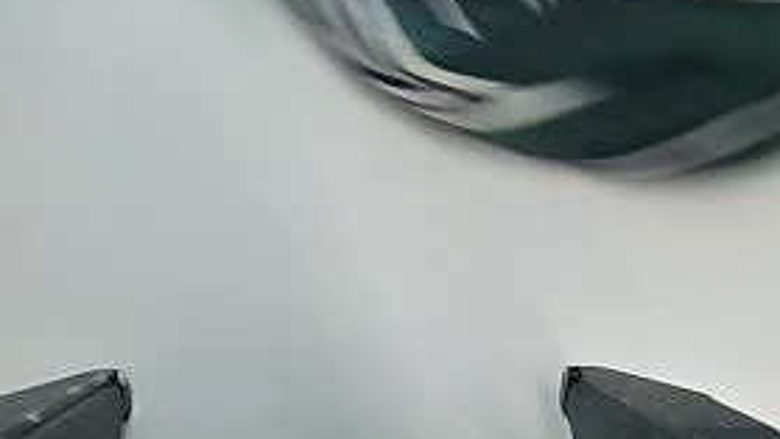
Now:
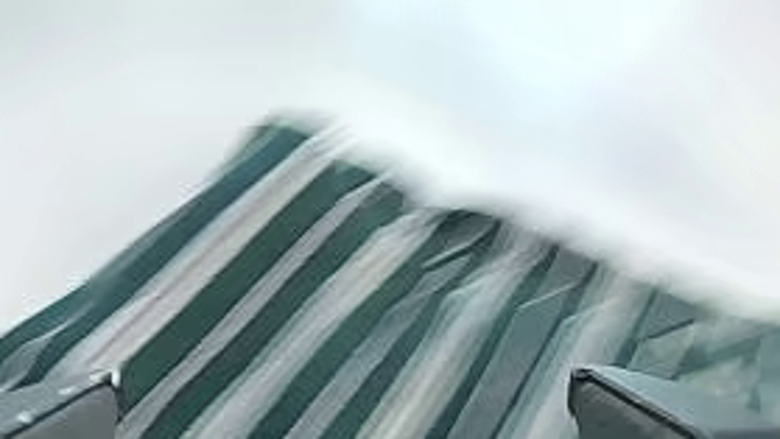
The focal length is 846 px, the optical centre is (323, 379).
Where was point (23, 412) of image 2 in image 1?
on the gripper
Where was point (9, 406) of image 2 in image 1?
on the gripper
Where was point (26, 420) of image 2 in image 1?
on the gripper
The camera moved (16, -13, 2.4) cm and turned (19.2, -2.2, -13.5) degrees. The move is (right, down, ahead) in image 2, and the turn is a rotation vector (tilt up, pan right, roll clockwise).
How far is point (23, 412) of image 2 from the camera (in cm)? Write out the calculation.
In image 1: it moves with the camera, so can't triangulate
Depth ≈ 7.9 cm
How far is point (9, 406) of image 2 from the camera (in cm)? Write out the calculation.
In image 1: it moves with the camera, so can't triangulate
Depth ≈ 8.2 cm
